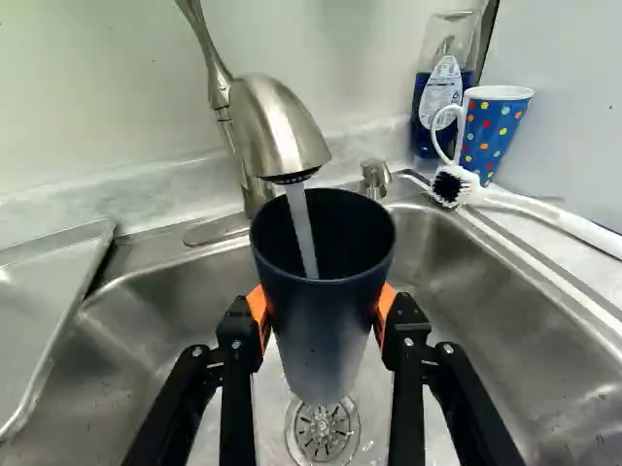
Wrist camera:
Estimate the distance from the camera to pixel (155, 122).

351 mm.

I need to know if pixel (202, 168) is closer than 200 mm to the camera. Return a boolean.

False

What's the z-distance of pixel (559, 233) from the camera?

305 mm.

